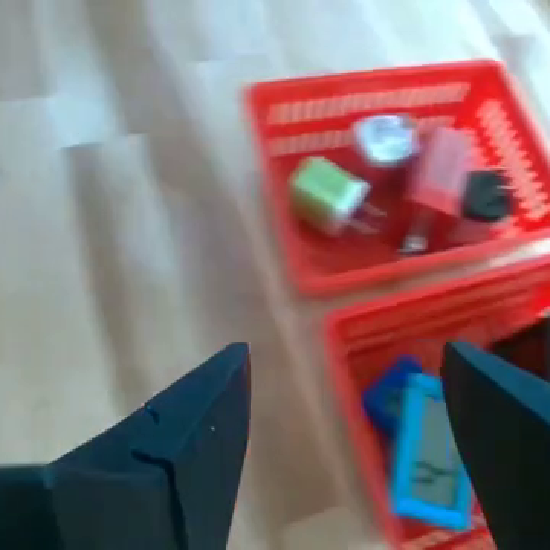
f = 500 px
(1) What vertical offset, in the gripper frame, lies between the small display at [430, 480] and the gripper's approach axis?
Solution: Down 104mm.
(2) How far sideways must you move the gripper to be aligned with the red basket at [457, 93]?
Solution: Right 78mm.
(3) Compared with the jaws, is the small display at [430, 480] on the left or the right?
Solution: Right.
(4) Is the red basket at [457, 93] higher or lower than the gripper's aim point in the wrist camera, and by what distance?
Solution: Up 53mm.
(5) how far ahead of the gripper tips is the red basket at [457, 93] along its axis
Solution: 217mm.
